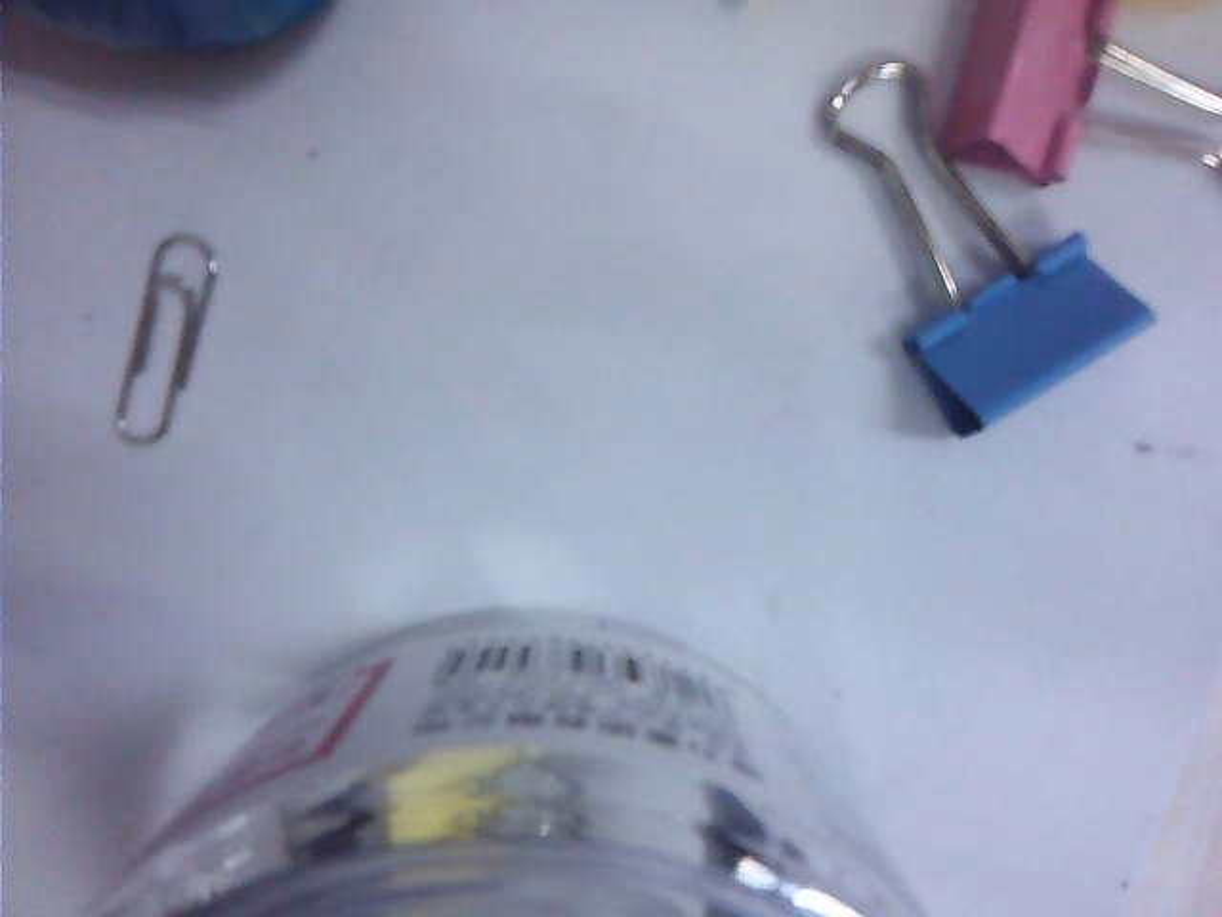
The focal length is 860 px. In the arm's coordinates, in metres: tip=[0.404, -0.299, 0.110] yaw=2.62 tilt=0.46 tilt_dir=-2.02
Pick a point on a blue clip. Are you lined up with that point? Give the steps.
Blue clip: at (990, 354)
Spot straight below the gripper: (567, 723)
Offset right in the picture: about 0.053 m
Offset up in the picture: about 0.052 m
Picture right, in the arm's axes = (cos(yaw), sin(yaw)) = (cos(2.62), sin(2.62)) = (-0.867, 0.498)
Picture up, in the arm's axes = (-sin(yaw), cos(yaw)) = (-0.498, -0.867)
Move = offset right * picture right + offset up * picture up = 0.053 * (-0.867, 0.498) + 0.052 * (-0.498, -0.867) = (-0.072, -0.019) m
New position = tip + move = (0.404, -0.299) + (-0.072, -0.019) = (0.332, -0.318) m
Length of the move = sqrt((-0.072)^2 + (-0.019)^2) = 0.074 m
Lined up (within 0.02 m)? 0.074 >= 0.02, so no
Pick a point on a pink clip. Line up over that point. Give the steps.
Pink clip: at (1028, 71)
Spot straight below the gripper: (567, 723)
Offset right in the picture: about 0.055 m
Offset up in the picture: about 0.087 m
Picture right, in the arm's axes = (cos(yaw), sin(yaw)) = (cos(2.62), sin(2.62)) = (-0.867, 0.498)
Picture up, in the arm's axes = (-sin(yaw), cos(yaw)) = (-0.498, -0.867)
Move = offset right * picture right + offset up * picture up = 0.055 * (-0.867, 0.498) + 0.087 * (-0.498, -0.867) = (-0.091, -0.048) m
New position = tip + move = (0.404, -0.299) + (-0.091, -0.048) = (0.313, -0.347) m
Length of the move = sqrt((-0.091)^2 + (-0.048)^2) = 0.103 m
Already lined up (within 0.02 m)? 0.103 >= 0.02, so no
